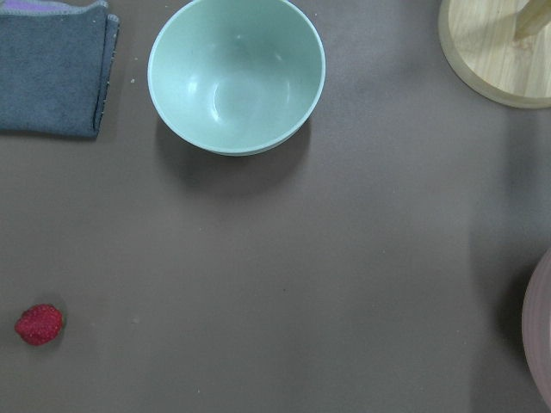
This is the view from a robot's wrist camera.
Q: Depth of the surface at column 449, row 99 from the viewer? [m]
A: 0.347 metres, roughly.
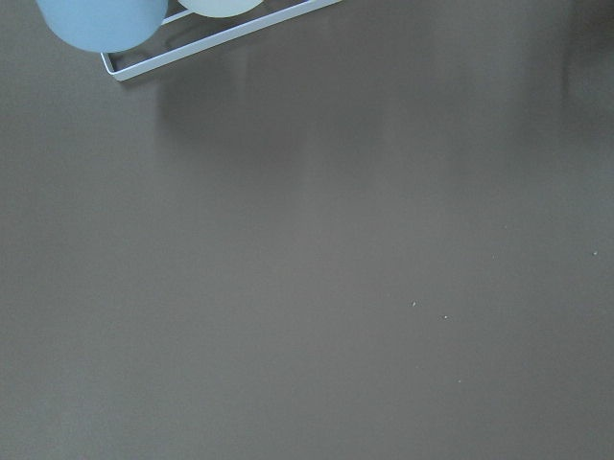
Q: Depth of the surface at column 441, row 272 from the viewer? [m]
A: 0.353 metres, roughly.
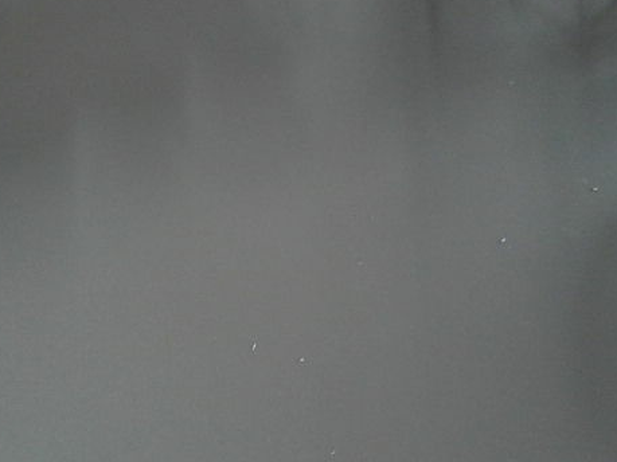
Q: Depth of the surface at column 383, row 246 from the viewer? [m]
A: 0.353 metres, roughly.
